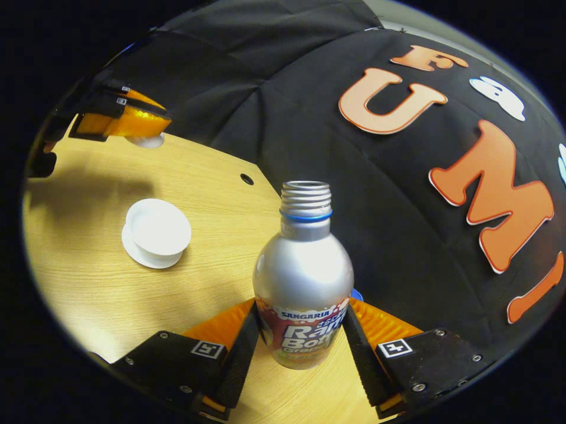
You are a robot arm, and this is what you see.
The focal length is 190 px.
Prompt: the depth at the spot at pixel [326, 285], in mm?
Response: 82 mm from the camera.

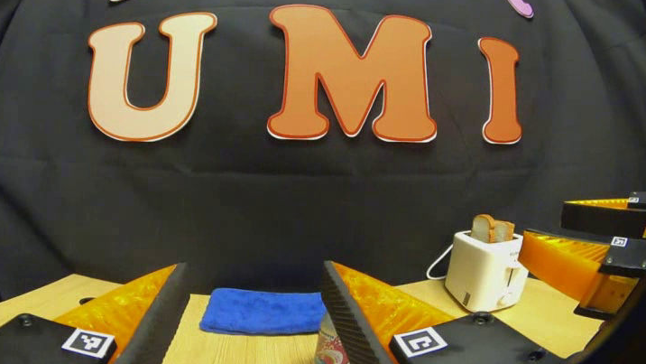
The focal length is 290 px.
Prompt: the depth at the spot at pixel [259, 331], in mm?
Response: 445 mm from the camera.

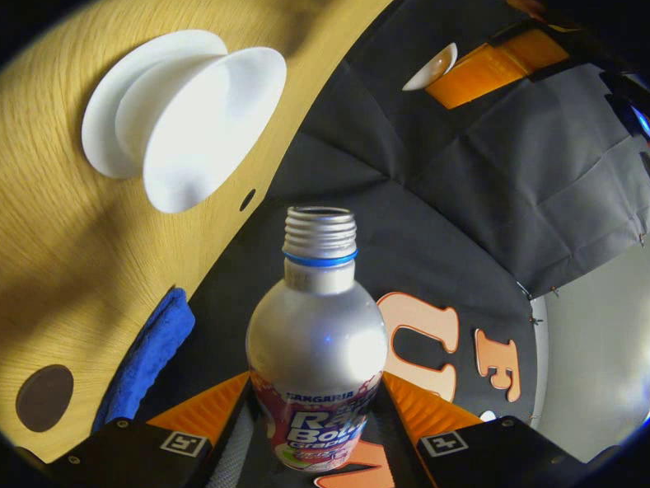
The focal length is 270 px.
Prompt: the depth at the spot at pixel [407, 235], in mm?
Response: 743 mm from the camera.

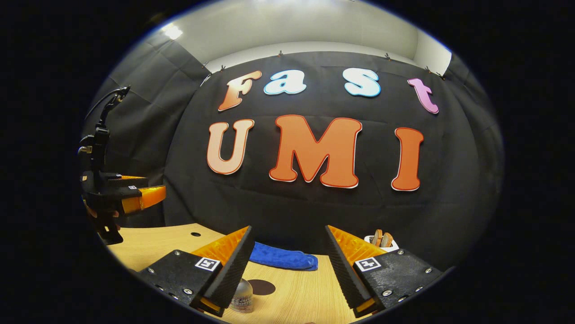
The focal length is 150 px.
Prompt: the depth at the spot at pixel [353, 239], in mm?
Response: 104 mm from the camera.

